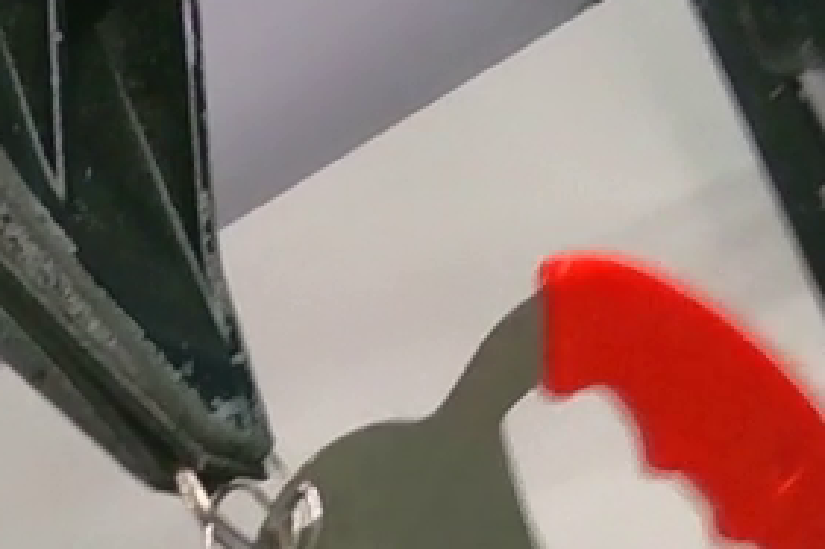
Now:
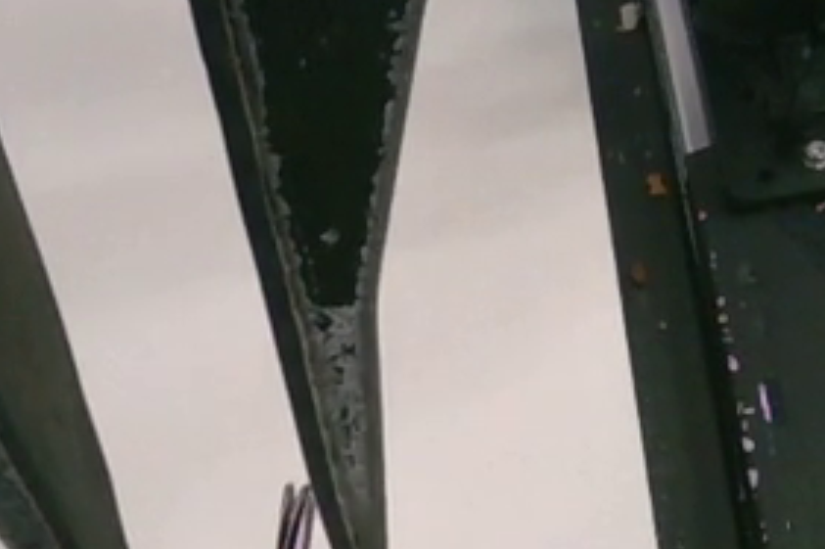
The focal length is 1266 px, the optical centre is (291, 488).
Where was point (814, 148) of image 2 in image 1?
out of view
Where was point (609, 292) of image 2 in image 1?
out of view
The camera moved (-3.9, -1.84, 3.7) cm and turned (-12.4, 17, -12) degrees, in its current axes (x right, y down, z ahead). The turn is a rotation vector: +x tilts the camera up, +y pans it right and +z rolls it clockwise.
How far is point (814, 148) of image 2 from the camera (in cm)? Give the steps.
In image 1: out of view, so can't triangulate
Depth ≈ 48.2 cm
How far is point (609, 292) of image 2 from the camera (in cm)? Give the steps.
In image 1: out of view, so can't triangulate
Depth ≈ 49.6 cm
